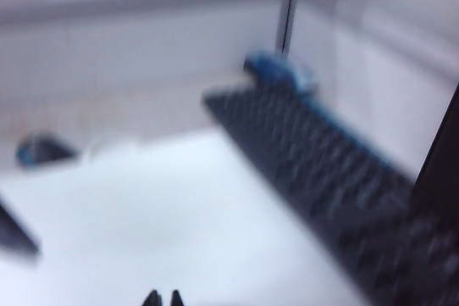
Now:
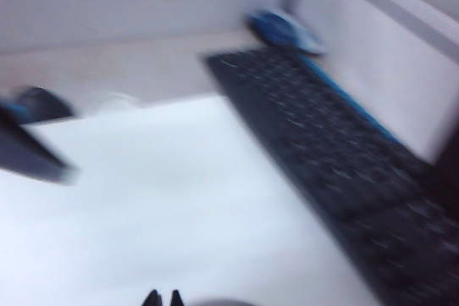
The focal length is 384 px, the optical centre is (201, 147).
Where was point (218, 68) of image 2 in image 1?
[214, 107]
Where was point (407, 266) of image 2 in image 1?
[404, 286]
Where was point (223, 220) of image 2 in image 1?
[222, 250]
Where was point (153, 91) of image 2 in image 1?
[155, 132]
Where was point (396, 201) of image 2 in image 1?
[391, 223]
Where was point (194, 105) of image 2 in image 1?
[193, 142]
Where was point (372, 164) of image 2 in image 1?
[365, 189]
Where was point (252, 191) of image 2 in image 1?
[251, 221]
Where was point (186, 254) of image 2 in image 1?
[187, 284]
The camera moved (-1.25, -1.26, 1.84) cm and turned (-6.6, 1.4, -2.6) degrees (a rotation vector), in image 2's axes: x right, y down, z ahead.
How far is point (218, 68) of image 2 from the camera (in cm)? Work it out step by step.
In image 1: (214, 107)
Lens distortion: small
Corrected for the turn = (214, 107) rotated by (6.6, -1.4, 2.6) degrees = (208, 62)
Shift in x = 208 − 218 = -10 px
Pixels from centre = 208 − 201 = 7 px
Depth = (focal length × move right − pixels from centre × move ahead) / shift = (384 × (-1.25) − 7 × 1.84) / (-10) = (-480 − 12.88) / (-10) = -492.88 / (-10) = 49.3 cm
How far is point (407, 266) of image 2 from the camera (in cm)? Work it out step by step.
In image 1: (404, 286)
Lens distortion: small
Corrected for the turn = (404, 286) rotated by (6.6, -1.4, 2.6) degrees = (380, 245)
Shift in x = 380 − 407 = -27 px
Pixels from centre = 380 − 201 = 179 px
Depth = (focal length × move right − pixels from centre × move ahead) / shift = (384 × (-1.25) − 179 × 1.84) / (-27) = (-480 − 329.36) / (-27) = -809.36 / (-27) = 30.0 cm
